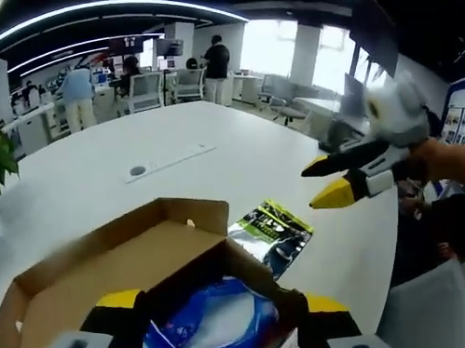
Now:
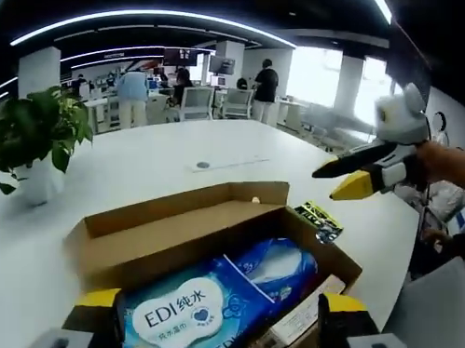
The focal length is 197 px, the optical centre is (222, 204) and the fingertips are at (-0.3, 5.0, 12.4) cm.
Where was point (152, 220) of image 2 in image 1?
[82, 265]
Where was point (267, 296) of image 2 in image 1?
out of view
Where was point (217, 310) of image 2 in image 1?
out of view
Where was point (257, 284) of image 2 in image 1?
out of view
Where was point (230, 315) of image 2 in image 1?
out of view
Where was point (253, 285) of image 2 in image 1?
out of view
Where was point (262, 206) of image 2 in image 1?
[197, 236]
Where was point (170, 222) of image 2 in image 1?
[100, 265]
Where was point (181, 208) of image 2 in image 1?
[110, 244]
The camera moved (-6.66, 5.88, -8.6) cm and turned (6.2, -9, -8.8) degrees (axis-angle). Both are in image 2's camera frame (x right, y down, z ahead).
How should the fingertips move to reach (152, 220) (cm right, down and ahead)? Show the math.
Match in image 1: (82, 265)
Lens distortion: too large to triangulate
Depth by eye: about 33.6 cm
Right of the camera: about -12.5 cm
Down from the camera: about 3.0 cm
From the fingertips = (right, down, depth) - fingertips = (-12.5, 3.0, 33.6) - (-0.3, 5.0, 12.4) = (-12.2, -2.0, 21.2) cm
Would closing now pinch that exact spot? no
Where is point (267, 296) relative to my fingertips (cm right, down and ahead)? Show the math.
Match in image 1: out of view, so can't triangulate
Depth by eye: about 20.9 cm
Right of the camera: about 5.3 cm
Down from the camera: about 10.8 cm
From the fingertips = (right, down, depth) - fingertips = (5.3, 10.8, 20.9) - (-0.3, 5.0, 12.4) = (5.6, 5.8, 8.5) cm
Would closing now pinch that exact spot? no
